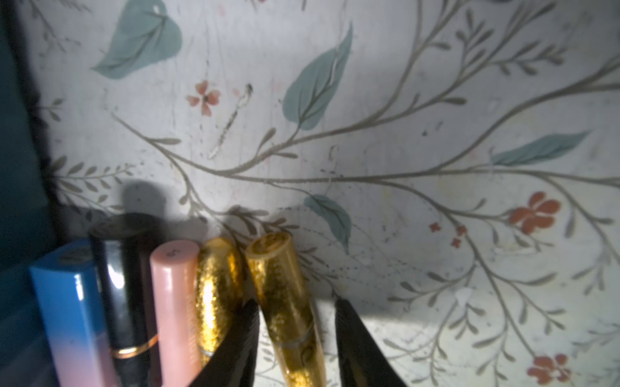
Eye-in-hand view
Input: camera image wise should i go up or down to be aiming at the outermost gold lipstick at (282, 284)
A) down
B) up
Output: B
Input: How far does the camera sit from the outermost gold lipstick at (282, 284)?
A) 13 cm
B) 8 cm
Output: B
